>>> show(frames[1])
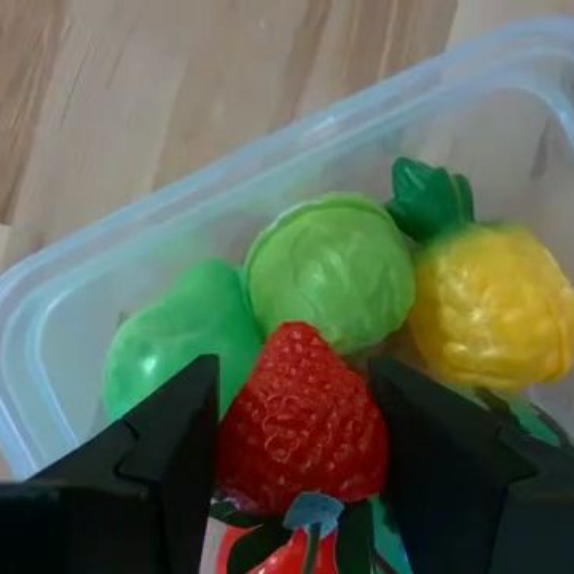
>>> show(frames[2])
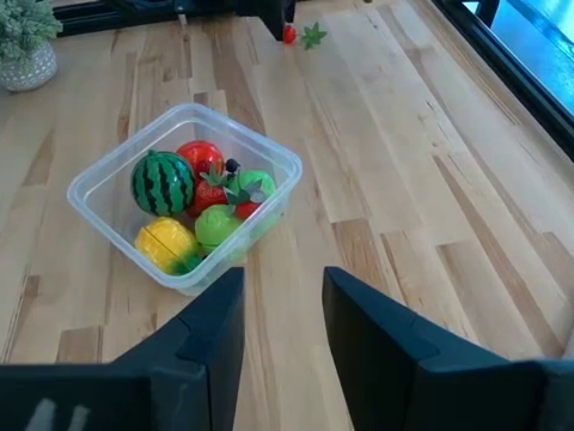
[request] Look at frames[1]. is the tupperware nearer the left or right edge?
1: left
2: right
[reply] 2
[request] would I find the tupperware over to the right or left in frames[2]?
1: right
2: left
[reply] 2
